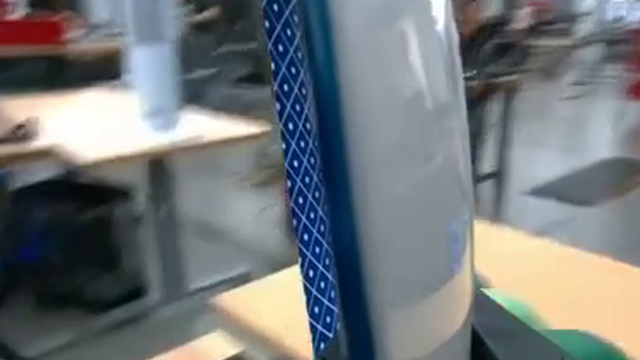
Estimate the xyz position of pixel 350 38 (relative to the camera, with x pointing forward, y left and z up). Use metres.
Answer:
(0.063, -0.004, 0.016)

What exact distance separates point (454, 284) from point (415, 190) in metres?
0.01

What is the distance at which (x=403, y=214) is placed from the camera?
0.07m

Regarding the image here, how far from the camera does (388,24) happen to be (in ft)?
0.22

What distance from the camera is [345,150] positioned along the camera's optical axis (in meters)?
0.06

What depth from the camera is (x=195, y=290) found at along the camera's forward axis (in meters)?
2.56

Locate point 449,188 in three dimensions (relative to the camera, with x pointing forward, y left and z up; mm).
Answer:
(73, -17, -1)

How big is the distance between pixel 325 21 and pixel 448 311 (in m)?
0.04

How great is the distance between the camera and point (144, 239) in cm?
252.2

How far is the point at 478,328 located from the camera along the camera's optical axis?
8.1 cm

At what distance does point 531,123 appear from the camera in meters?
3.96

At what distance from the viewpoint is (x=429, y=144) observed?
0.07m

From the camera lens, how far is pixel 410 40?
69mm

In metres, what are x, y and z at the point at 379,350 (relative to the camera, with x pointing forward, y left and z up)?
(0.064, -0.007, -0.020)
